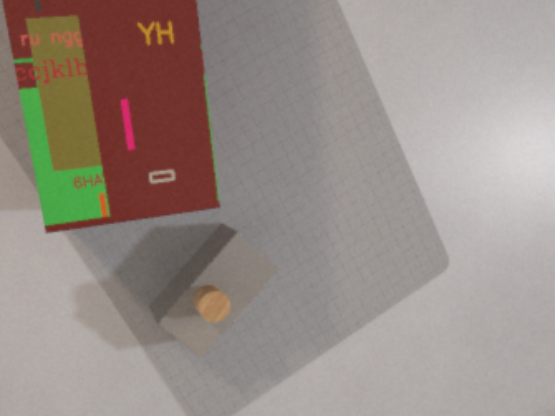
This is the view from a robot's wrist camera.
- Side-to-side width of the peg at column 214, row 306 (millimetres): 17
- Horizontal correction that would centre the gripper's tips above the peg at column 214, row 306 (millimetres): 22
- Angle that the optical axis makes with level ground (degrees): 69
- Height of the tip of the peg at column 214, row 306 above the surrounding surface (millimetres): 15
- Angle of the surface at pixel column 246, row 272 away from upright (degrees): 90
